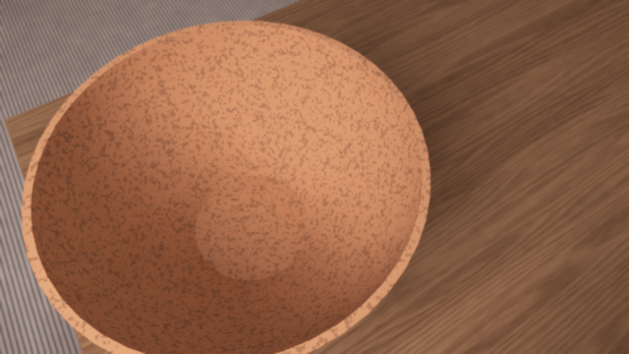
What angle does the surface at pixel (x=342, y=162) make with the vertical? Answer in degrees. ~39°
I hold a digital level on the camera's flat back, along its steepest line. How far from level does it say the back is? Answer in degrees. ~29°
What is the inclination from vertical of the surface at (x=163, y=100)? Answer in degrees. ~28°
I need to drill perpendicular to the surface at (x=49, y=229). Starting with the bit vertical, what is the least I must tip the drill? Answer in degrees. ~78°
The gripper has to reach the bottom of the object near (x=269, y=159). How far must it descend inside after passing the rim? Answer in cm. ~10.7 centimetres
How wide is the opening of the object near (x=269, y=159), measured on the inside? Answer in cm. ~23.3 centimetres
